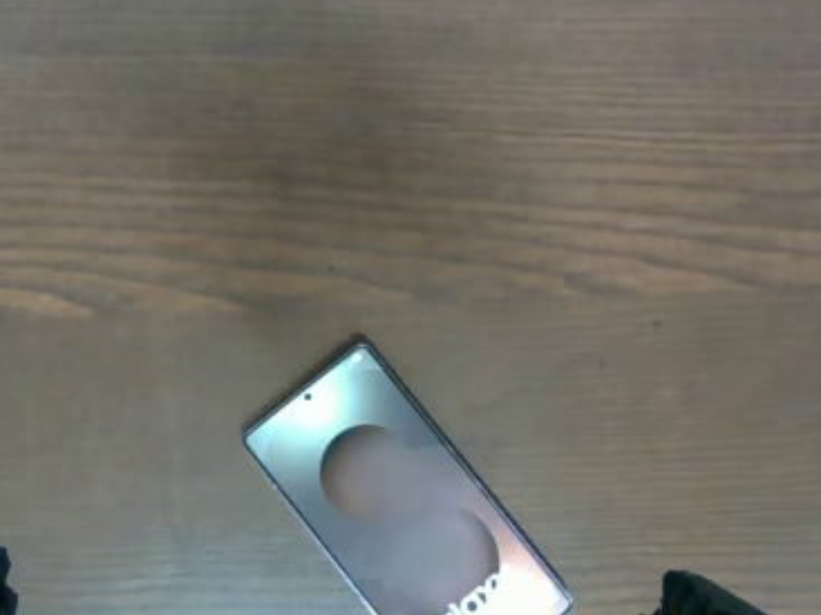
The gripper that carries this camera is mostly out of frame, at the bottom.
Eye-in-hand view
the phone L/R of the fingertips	right
